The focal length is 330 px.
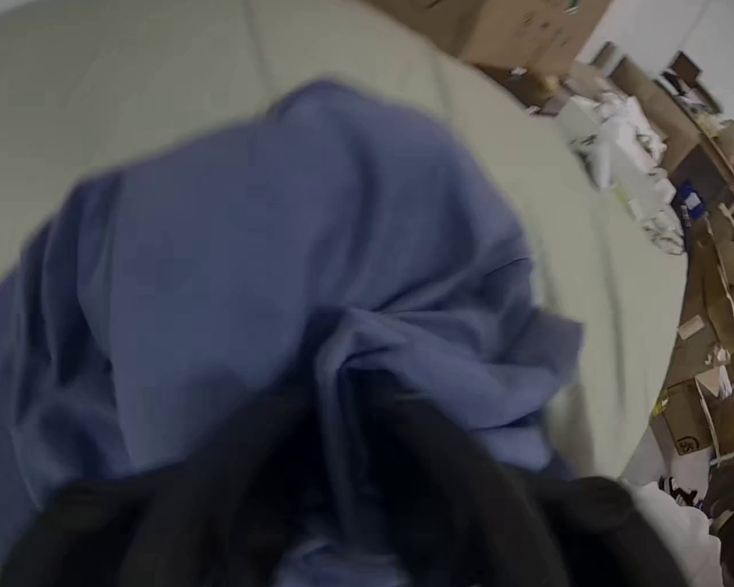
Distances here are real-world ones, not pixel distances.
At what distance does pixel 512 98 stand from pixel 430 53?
0.167m

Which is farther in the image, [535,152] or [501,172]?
[535,152]

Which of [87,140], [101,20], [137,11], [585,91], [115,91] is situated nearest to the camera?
[87,140]

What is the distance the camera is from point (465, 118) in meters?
0.359

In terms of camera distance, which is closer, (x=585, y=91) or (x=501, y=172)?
(x=501, y=172)

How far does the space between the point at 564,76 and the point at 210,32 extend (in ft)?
3.050

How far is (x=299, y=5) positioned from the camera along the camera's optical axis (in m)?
0.400

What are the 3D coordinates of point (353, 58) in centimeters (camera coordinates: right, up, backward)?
(-1.2, 29.6, -34.2)

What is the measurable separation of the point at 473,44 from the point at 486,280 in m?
0.545

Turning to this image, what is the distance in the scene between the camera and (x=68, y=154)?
0.523 ft

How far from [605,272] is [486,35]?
0.474m

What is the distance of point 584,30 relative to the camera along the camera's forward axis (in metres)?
0.539

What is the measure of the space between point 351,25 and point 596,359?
22.46 inches

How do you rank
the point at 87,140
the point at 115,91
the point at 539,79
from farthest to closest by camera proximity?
the point at 539,79
the point at 115,91
the point at 87,140

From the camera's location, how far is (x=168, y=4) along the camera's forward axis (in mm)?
296

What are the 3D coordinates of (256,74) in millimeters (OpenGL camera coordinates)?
(-109, 218, -264)

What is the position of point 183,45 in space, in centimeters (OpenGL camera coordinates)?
(-20.7, 27.5, -25.5)

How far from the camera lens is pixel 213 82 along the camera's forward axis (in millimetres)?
239

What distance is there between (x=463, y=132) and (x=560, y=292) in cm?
20.7

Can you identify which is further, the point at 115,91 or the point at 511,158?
the point at 511,158

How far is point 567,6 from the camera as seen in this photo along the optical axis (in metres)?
0.438

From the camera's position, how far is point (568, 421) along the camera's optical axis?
0.711 ft

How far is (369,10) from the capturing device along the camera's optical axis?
1.602 ft
